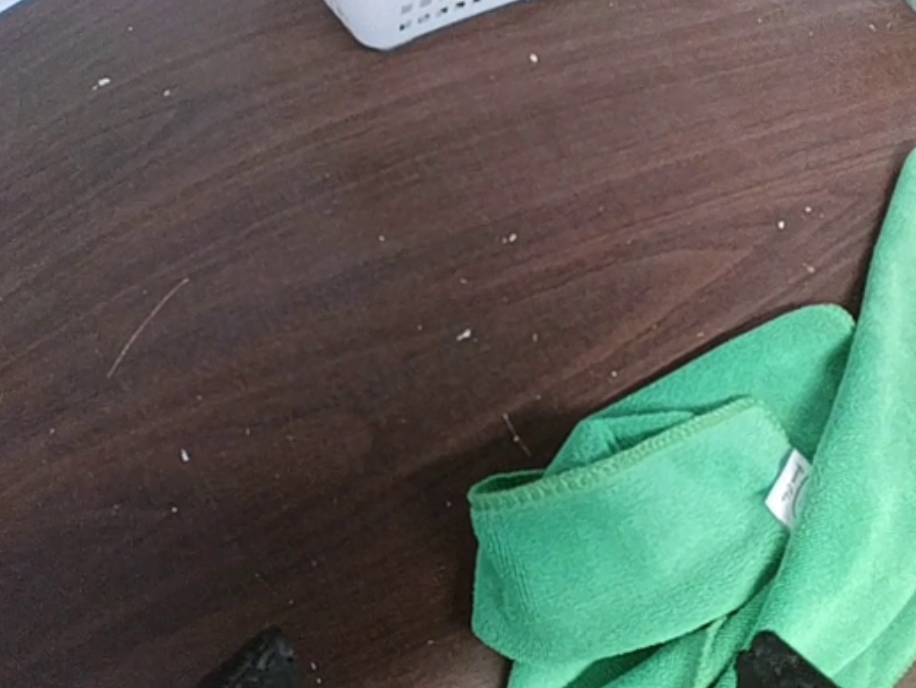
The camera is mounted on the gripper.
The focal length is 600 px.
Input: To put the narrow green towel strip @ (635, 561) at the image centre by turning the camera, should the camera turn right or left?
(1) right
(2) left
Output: (1)
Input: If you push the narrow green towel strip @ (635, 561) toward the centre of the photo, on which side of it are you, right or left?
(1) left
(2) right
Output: (2)
